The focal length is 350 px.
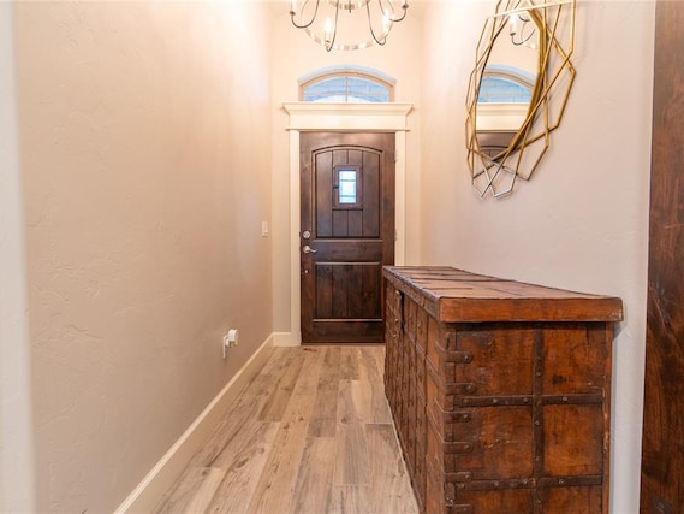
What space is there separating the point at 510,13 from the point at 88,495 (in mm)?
2073

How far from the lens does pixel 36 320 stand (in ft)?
2.62

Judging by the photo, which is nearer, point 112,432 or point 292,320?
point 112,432

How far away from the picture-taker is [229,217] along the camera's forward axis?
6.87 ft

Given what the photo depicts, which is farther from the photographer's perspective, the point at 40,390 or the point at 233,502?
the point at 233,502

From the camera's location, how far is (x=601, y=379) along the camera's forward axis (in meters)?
0.87

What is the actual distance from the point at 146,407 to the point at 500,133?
67.3 inches

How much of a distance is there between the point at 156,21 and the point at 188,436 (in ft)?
5.41

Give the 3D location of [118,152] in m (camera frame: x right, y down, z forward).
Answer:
(-0.68, -0.32, 1.07)

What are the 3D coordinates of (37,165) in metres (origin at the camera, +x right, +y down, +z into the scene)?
(-0.69, -0.21, 0.80)

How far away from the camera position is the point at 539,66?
114 centimetres

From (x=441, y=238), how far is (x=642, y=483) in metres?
1.83

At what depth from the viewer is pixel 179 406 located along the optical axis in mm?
1459

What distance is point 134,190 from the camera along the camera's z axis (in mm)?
1153

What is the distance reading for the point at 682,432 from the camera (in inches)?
26.1

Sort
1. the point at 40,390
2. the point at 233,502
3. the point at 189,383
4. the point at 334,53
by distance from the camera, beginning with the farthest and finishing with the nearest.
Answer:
1. the point at 334,53
2. the point at 189,383
3. the point at 233,502
4. the point at 40,390

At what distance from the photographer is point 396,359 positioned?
1.74m

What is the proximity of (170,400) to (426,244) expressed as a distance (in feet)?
7.41

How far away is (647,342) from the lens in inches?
29.5

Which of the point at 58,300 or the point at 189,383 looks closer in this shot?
the point at 58,300

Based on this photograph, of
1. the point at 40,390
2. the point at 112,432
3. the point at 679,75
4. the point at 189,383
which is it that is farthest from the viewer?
the point at 189,383

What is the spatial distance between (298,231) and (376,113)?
1322 millimetres

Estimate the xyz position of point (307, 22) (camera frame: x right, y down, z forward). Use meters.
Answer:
(-0.31, -2.09, 3.11)
